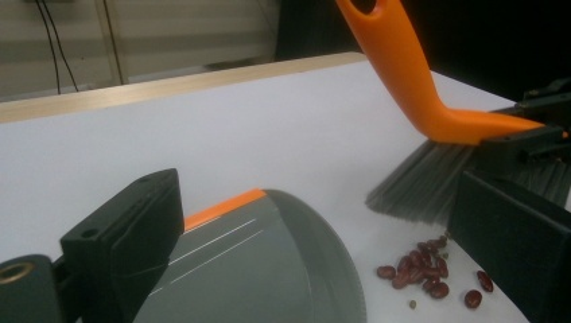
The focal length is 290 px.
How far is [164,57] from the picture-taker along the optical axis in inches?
55.75

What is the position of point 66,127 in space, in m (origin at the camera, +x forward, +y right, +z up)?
(0.294, -0.222, 0.035)

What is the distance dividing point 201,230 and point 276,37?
1.727 meters

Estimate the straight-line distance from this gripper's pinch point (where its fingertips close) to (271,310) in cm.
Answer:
10.4

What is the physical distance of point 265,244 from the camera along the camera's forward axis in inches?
8.27

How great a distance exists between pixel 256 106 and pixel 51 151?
22.1cm

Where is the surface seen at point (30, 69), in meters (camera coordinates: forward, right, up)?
(1.072, -0.945, 0.342)

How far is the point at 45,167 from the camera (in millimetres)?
246

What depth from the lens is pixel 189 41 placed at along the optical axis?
1446 mm

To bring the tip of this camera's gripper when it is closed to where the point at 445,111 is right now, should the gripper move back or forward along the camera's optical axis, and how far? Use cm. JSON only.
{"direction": "forward", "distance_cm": 4.8}

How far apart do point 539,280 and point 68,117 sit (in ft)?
1.253

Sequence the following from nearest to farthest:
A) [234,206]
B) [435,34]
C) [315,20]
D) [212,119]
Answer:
[234,206] → [212,119] → [435,34] → [315,20]

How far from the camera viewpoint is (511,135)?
6.43 inches

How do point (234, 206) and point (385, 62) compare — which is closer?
point (385, 62)

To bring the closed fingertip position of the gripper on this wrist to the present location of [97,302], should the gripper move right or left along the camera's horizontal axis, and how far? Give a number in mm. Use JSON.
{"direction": "left", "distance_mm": 48}

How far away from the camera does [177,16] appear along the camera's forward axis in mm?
1349

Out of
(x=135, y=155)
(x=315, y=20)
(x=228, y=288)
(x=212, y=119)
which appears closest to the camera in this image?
(x=228, y=288)

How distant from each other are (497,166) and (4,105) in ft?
1.628

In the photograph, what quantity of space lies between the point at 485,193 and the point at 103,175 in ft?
0.888

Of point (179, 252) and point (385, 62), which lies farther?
point (179, 252)

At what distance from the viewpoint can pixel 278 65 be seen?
0.577 metres

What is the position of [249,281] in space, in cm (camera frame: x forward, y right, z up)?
(18.7, -2.3, -7.7)

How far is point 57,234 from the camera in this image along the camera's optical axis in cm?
19.7

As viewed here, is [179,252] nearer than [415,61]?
No

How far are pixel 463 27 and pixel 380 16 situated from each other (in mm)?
939

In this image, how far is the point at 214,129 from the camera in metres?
0.328

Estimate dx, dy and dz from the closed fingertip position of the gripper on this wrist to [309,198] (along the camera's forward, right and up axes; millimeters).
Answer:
(146, 11, -25)
